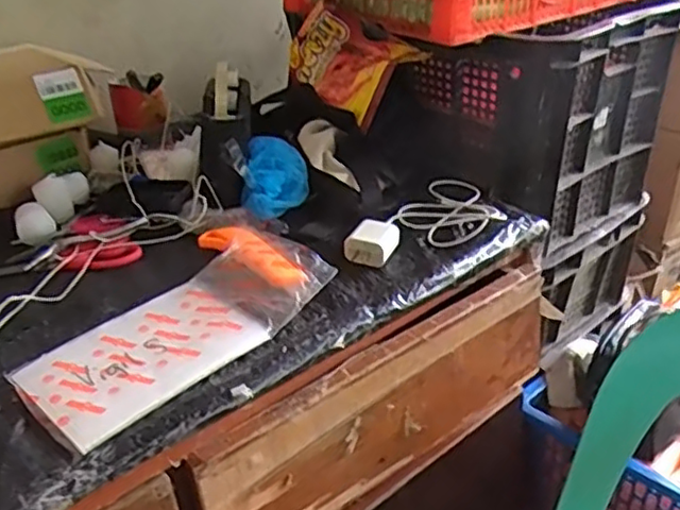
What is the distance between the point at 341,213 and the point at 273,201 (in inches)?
2.95

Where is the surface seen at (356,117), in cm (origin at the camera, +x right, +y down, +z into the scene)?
(2.0, -17.1, 84.5)

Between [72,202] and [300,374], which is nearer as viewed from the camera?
[300,374]

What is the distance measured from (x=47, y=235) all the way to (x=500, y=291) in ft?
1.59

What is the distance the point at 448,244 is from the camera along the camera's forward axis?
708 millimetres

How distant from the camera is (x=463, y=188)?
31.78 inches

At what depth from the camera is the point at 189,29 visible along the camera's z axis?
1.20 metres

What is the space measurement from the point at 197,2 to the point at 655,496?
1013mm

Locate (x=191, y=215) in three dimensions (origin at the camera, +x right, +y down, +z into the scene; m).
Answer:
(-0.164, -0.044, 0.745)

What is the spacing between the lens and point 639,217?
1033 mm

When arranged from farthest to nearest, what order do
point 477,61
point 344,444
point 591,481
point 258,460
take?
point 477,61
point 591,481
point 344,444
point 258,460

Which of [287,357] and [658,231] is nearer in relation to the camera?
[287,357]

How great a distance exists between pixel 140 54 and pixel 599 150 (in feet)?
2.51

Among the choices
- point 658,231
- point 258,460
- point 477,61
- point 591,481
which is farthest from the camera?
point 658,231

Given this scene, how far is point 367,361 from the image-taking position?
0.60 meters

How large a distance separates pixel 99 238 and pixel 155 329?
0.597ft

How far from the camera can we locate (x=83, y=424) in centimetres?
49.2

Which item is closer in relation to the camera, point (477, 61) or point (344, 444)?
point (344, 444)

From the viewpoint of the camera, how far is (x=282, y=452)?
0.56 m

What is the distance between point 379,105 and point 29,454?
57.2 cm

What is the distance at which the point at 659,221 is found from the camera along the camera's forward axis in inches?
61.84

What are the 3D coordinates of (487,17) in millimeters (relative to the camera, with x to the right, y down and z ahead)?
(174, -281, 811)

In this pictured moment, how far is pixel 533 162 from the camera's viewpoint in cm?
84.3
